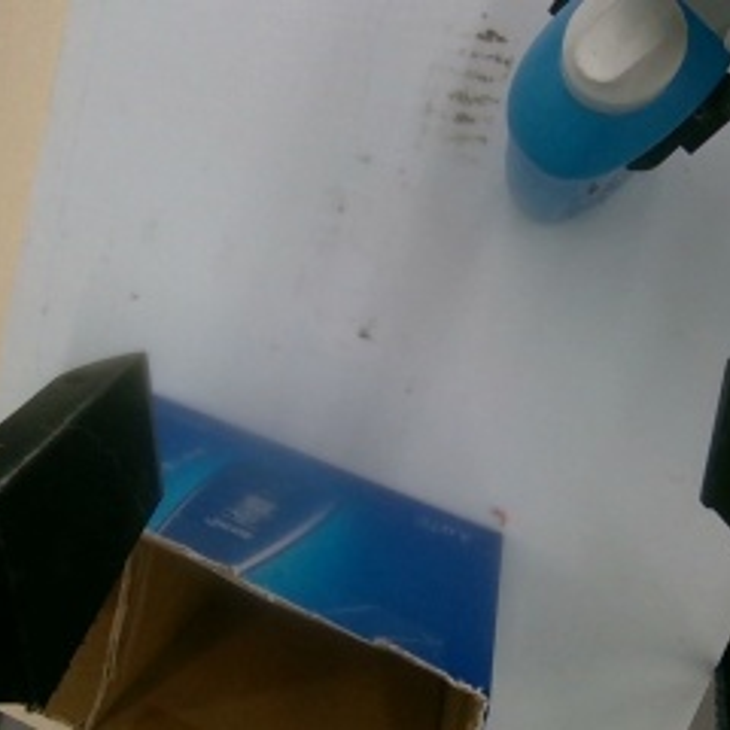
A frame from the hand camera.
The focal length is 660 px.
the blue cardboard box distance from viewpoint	262 mm.
